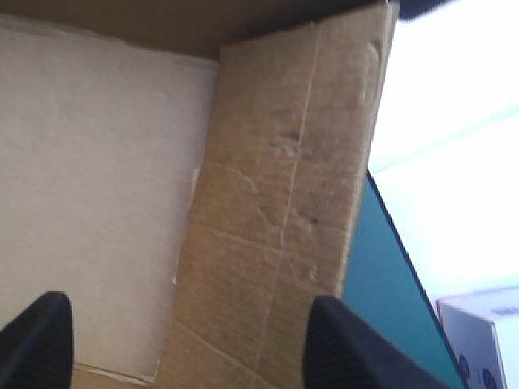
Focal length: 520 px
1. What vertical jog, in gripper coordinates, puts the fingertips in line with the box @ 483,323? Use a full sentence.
The gripper's vertical error to the box @ 483,323, expressed in its own frame, is 124 mm down.
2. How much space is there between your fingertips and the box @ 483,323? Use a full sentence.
Distance from the claw tips to the box @ 483,323 is estimated at 292 mm.
